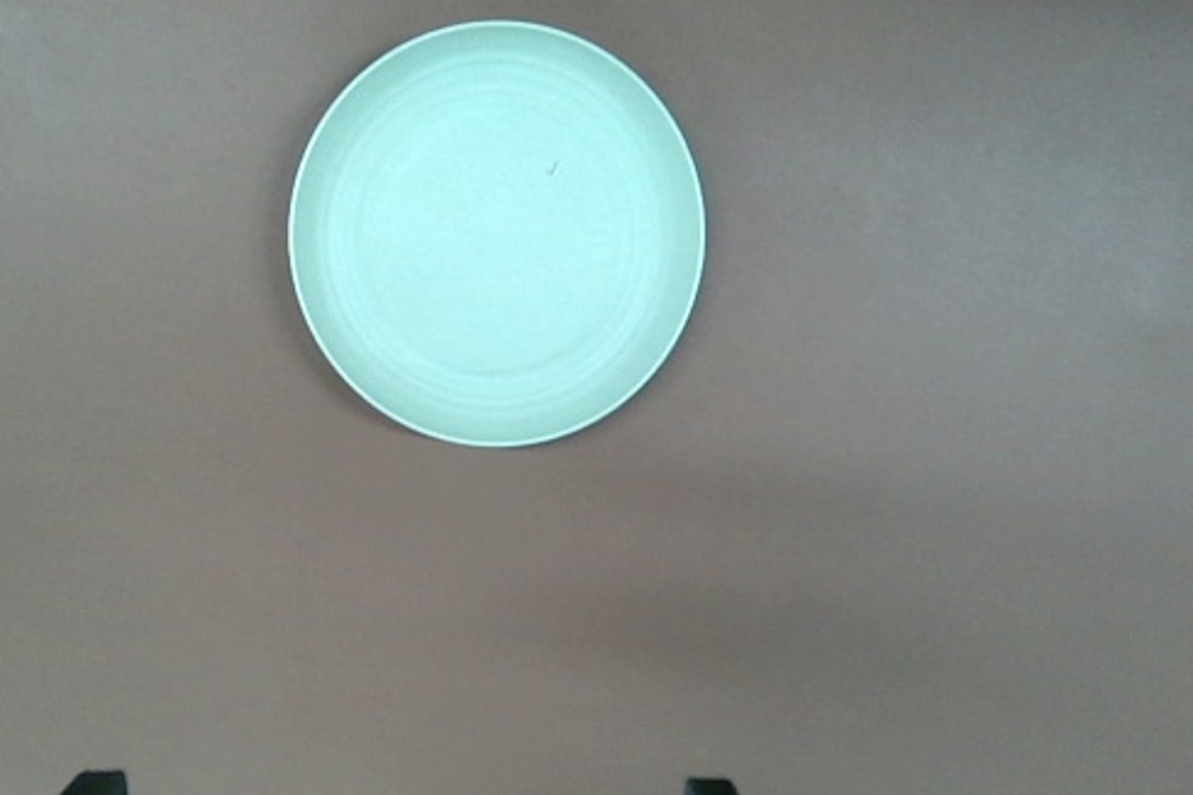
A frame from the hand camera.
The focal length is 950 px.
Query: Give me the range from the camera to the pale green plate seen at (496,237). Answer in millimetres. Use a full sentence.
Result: The camera is separated from the pale green plate seen at (496,237) by 529 millimetres.
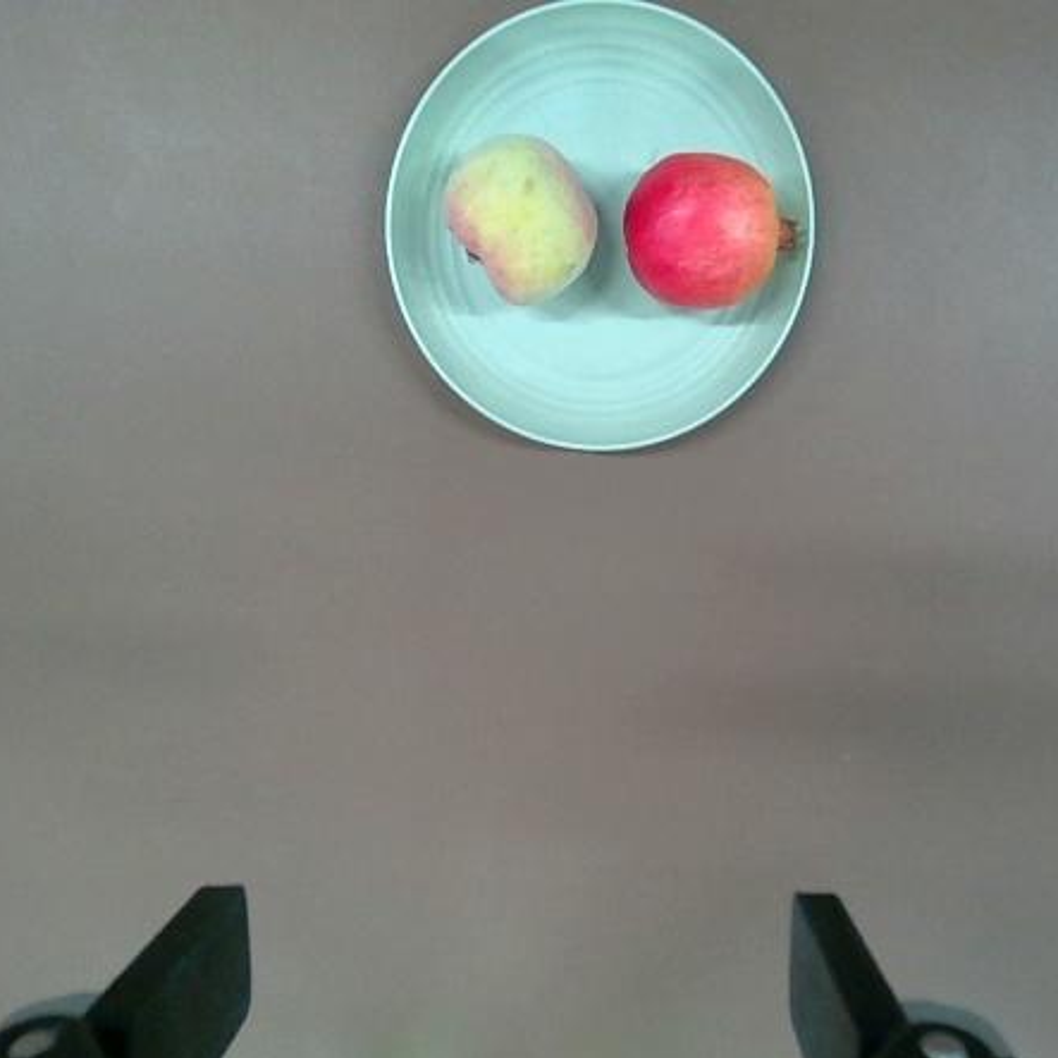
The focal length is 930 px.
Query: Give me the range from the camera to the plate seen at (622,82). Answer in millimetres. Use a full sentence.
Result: The camera is separated from the plate seen at (622,82) by 483 millimetres.
